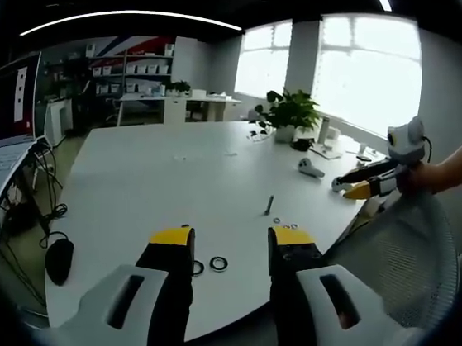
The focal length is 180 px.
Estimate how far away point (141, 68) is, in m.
4.62
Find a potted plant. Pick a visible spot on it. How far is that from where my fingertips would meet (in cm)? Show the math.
Where the fingertips would meet: at (226, 218), depth ≈ 12.4 cm
Potted plant: at (292, 111), depth ≈ 99.9 cm
Forward = object depth - fingertip depth = 99.9 - 12.4 = 87.5 cm
Right of the fingertips ≈ 38.4 cm
Down from the fingertips ≈ -28.8 cm
Straight-line distance = √(forward² + right² + down²) = √(87.5² + 38.4² + (-28.8)²) = 99.8 cm
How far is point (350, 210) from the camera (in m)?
0.47
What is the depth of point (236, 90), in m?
4.55
